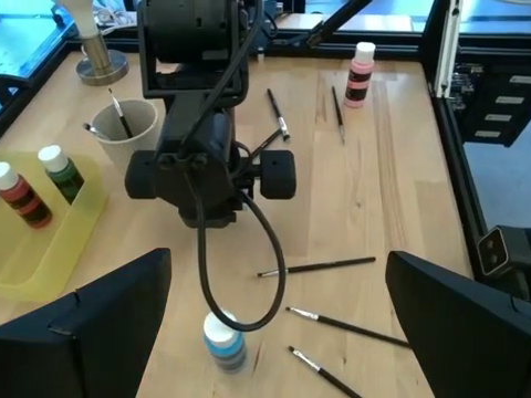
<question>Measured horizontally, which side edge of the photo is a longer distance from the white cap at (53, 158): right or left?</question>
<answer>right</answer>
<question>Suppose the frame gets spun around a half turn. Would the white cap at (53, 158) then be to the left or right of the blue-capped bottle at (225, 342)?</question>
<answer>right</answer>
<question>A shout from the camera bounces off each object. Which of the white cap at (53, 158) or the blue-capped bottle at (225, 342) sends its echo back slower?</question>
<answer>the white cap</answer>
